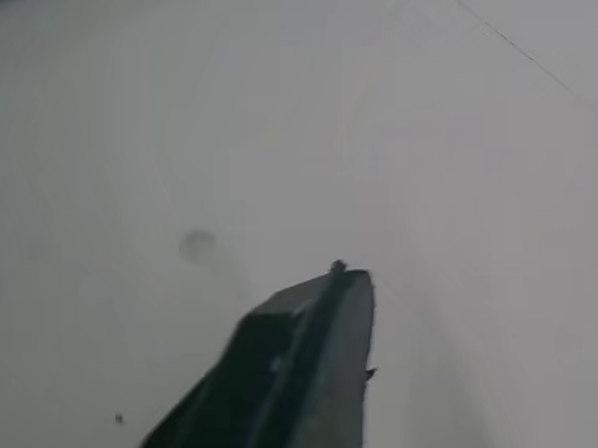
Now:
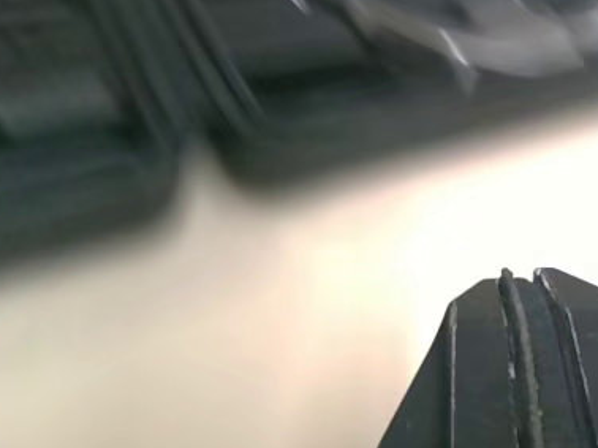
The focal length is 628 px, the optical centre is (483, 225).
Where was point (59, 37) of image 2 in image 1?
out of view
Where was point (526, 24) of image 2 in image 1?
out of view
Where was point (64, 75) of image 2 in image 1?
out of view
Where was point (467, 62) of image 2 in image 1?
out of view
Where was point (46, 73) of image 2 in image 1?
out of view
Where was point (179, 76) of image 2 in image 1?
out of view
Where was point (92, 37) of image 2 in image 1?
out of view
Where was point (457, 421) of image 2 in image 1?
on the gripper
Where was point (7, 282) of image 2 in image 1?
out of view
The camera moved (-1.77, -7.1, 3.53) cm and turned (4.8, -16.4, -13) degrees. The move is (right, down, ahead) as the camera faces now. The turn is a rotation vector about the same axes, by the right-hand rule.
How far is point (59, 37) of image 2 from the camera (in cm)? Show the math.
Same point in image 1: out of view, so can't triangulate
Depth by eye ~ 15.8 cm
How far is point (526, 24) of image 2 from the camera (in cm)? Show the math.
Same point in image 1: out of view, so can't triangulate
Depth by eye ~ 21.1 cm
